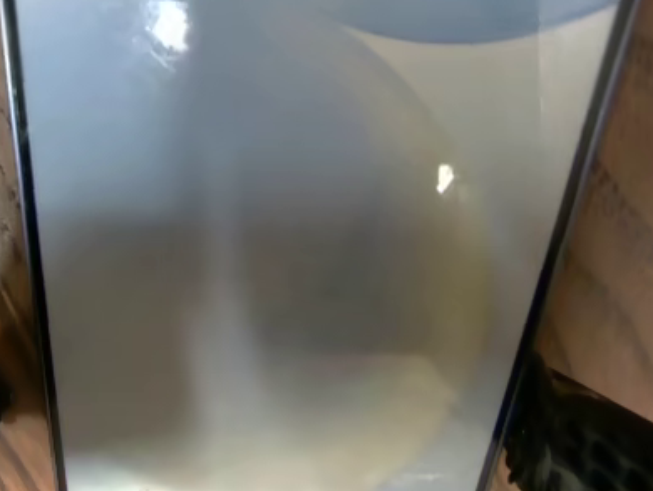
What left/right and up/down correction puts the phone at (313, 67) dead ahead of the jaws?
Right: 0.3 inches; up: 2.2 inches.
